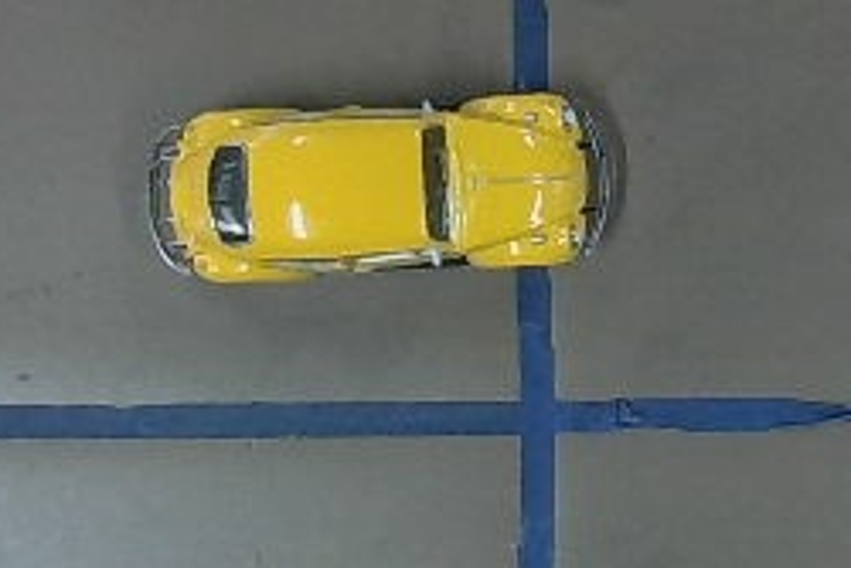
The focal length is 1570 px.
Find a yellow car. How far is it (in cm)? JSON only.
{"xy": [270, 198], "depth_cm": 41.5}
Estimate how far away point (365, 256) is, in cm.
42.5
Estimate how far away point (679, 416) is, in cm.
46.2
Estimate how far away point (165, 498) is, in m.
0.457
